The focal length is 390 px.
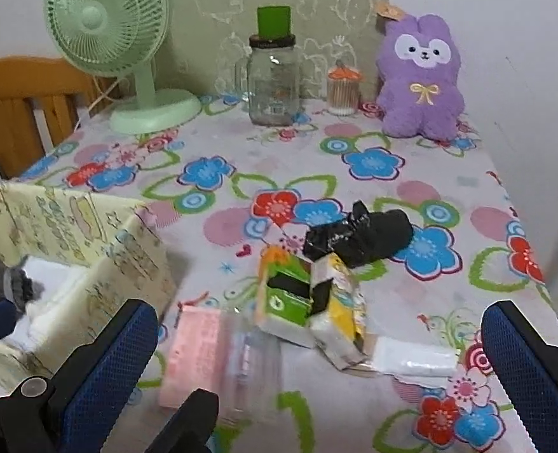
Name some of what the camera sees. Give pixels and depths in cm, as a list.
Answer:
- yellow fabric box (131, 258): 26.7 cm
- pink pack (195, 347): 28.7 cm
- green-orange tissue pack (287, 293): 28.6 cm
- grey sock (4, 274): 28.9 cm
- yellow pack (341, 309): 25.4 cm
- white pack (417, 357): 25.8 cm

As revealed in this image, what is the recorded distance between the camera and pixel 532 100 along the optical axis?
2.007ft

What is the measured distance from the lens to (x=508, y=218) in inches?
15.83

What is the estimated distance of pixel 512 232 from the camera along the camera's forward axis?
0.383 meters

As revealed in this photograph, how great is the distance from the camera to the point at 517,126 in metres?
0.653

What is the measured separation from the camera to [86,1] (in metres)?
0.440

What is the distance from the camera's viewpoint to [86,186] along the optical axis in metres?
0.497

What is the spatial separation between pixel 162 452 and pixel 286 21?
1.869 ft

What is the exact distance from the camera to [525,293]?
1.024ft

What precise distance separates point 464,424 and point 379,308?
124 mm

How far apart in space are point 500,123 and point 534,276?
453 mm

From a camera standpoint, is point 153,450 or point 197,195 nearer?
point 153,450

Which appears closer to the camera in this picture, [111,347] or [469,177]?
[111,347]

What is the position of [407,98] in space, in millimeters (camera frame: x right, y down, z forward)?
(189, -190, 539)

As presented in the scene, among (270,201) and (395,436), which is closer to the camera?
(395,436)

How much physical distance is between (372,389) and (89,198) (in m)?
0.263

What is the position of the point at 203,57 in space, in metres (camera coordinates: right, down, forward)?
(-0.154, -0.326, 0.708)

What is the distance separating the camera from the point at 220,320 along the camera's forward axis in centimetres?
30.8
